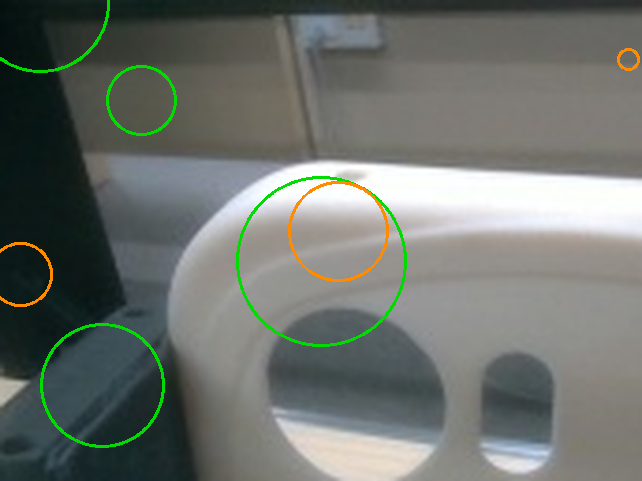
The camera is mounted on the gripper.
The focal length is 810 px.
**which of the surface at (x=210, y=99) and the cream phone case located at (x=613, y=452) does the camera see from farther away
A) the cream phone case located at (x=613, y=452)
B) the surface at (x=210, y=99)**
B

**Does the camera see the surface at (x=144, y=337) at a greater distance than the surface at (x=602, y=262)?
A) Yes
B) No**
A

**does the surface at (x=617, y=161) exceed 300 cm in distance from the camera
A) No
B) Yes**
A

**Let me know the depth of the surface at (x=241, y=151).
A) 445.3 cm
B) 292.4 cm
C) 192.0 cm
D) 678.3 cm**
C

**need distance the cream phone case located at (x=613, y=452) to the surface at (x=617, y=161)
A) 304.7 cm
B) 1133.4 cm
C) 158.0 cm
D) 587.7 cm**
C

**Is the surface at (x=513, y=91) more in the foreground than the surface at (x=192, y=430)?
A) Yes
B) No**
B

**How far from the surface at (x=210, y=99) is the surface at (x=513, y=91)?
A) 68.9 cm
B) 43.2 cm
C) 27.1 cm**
A

